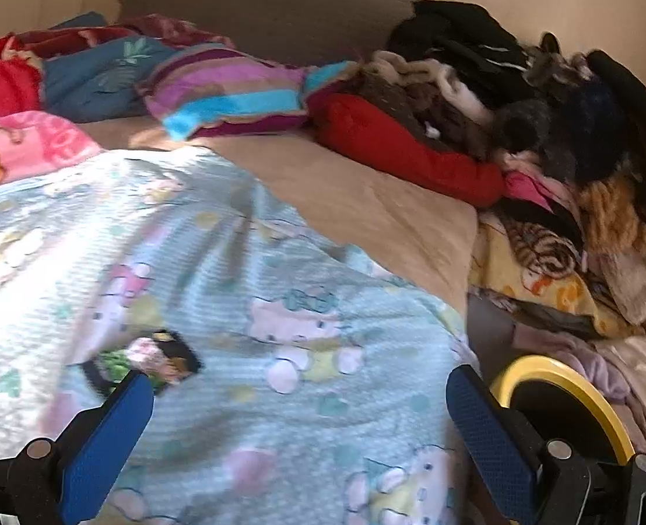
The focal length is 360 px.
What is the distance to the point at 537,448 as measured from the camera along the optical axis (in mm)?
66

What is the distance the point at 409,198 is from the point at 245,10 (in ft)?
4.25

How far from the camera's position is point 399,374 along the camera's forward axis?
1.007 feet

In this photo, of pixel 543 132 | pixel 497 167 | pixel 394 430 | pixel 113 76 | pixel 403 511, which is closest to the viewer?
pixel 403 511

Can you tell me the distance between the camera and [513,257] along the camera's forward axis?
0.84 m

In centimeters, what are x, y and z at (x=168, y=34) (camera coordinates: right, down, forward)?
(-54.2, -84.6, 103.1)

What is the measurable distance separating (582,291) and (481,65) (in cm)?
68.0

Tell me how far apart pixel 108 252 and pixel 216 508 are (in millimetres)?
255

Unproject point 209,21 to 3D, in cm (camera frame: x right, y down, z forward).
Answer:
(-51.4, -116.2, 137.5)

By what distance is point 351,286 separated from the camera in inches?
14.57

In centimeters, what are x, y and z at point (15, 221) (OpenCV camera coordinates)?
(-33.0, -4.9, 28.1)

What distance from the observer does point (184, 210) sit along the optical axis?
393mm

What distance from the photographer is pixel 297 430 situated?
233 millimetres

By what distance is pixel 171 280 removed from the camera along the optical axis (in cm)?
30.7

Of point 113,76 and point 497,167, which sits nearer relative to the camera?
point 113,76

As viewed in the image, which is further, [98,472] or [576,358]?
[576,358]

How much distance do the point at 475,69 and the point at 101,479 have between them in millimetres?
1091

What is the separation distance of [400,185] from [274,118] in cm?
31.7

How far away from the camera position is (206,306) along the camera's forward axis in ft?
0.99

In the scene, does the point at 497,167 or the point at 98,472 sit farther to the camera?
the point at 497,167

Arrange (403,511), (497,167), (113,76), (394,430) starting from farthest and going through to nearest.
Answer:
(497,167) → (113,76) → (394,430) → (403,511)

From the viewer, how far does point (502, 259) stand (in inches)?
33.41

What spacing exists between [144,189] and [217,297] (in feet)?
0.68
